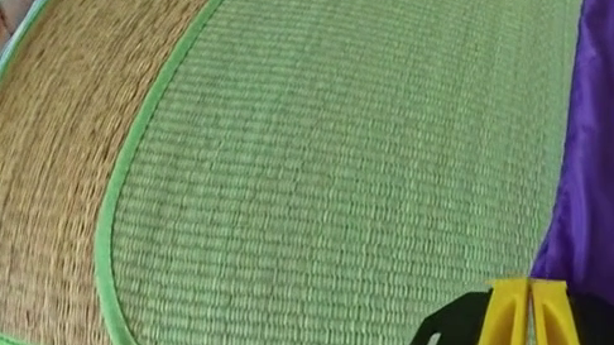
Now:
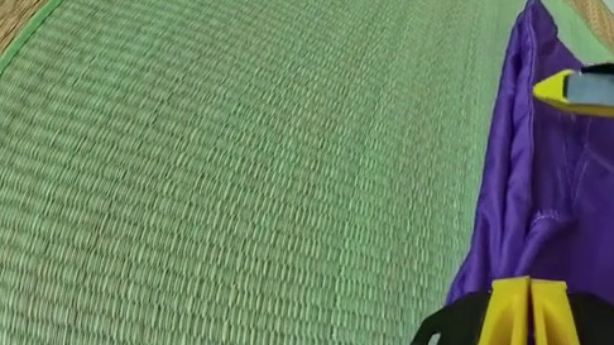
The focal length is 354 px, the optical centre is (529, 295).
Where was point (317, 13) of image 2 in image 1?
[416, 35]
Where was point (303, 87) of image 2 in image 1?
[419, 111]
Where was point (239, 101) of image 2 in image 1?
[367, 135]
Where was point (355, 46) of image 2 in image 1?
[457, 60]
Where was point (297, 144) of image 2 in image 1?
[422, 164]
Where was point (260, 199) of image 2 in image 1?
[399, 214]
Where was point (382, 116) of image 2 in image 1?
[490, 124]
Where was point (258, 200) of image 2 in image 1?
[397, 215]
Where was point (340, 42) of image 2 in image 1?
[443, 59]
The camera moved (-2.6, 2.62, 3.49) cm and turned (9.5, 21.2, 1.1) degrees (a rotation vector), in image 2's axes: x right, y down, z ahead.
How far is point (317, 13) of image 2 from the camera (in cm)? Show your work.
In image 1: (416, 35)
Lens distortion: too large to triangulate
Depth ≈ 15.7 cm
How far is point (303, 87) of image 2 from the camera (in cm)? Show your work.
In image 1: (419, 111)
Lens distortion: too large to triangulate
Depth ≈ 14.6 cm
